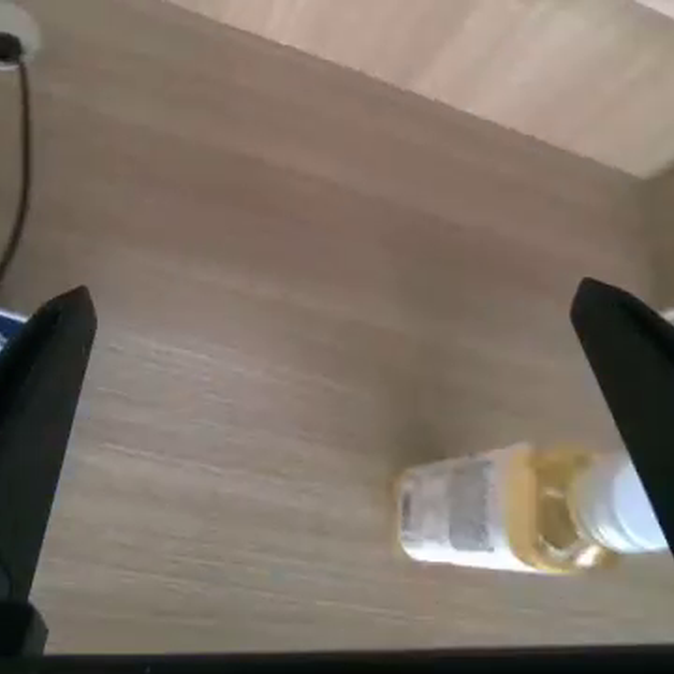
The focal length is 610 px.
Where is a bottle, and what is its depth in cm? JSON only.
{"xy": [515, 508], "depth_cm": 26.3}
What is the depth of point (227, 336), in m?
0.402
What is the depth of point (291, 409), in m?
0.402
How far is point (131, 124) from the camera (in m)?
0.422
